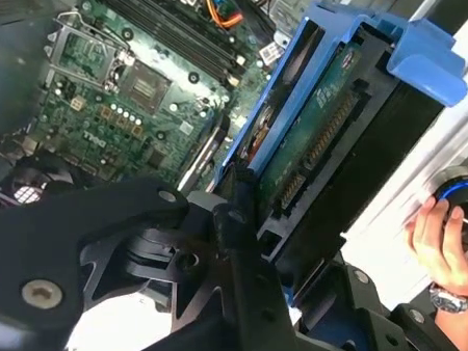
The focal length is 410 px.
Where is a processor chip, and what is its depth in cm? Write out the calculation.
Pixel: (146, 86)
Opposite edges: (127, 77), (162, 98)
Apparent size = √((162 − 127)² + (98 − 77)²) = 41 px
Real size ≈ 4.1 cm
Distance = focal length × real size ÷ apparent size = 410 × 4.1 ÷ 41 = 41.0 cm
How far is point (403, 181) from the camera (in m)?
0.49
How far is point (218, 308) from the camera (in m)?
0.09
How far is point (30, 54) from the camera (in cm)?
36.9
